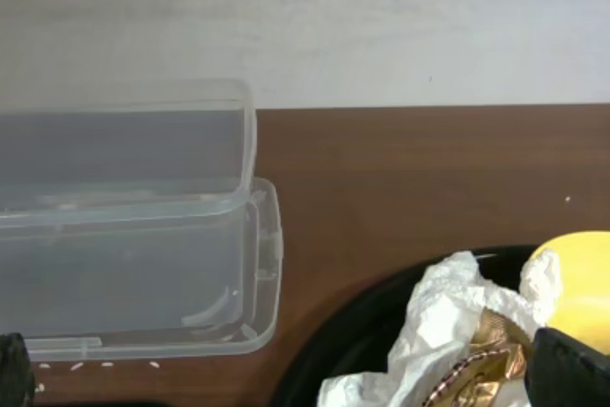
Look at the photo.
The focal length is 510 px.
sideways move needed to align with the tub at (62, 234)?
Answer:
left: 11.2 centimeters
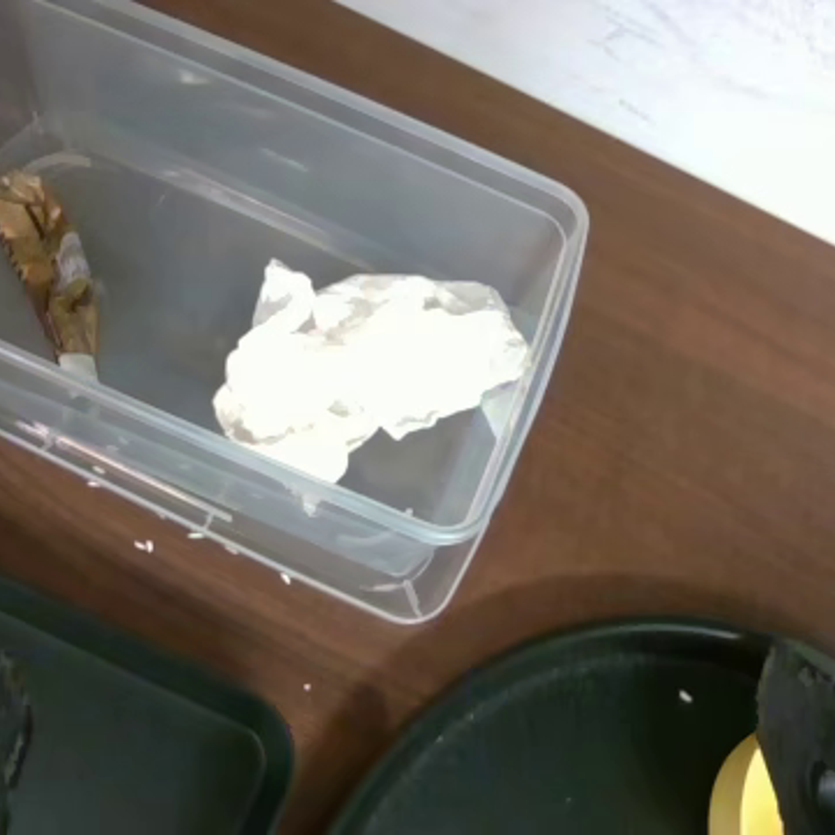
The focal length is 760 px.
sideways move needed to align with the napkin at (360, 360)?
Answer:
left: 1.8 centimeters
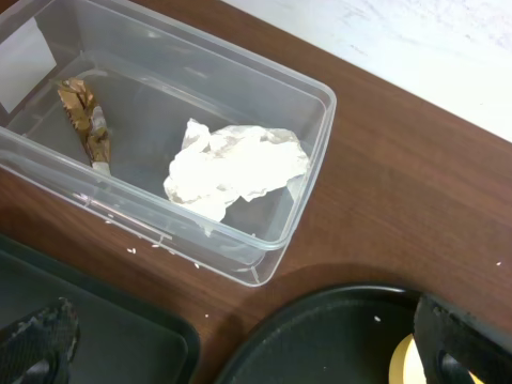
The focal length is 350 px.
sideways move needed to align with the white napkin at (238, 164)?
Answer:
left: 1.0 centimeters
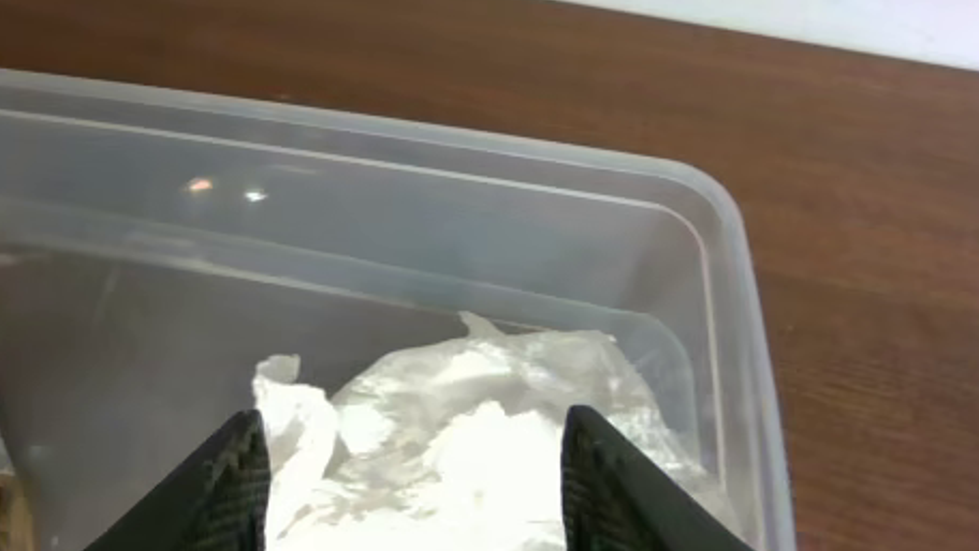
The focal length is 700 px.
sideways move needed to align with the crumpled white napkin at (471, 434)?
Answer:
right: 1.5 centimeters
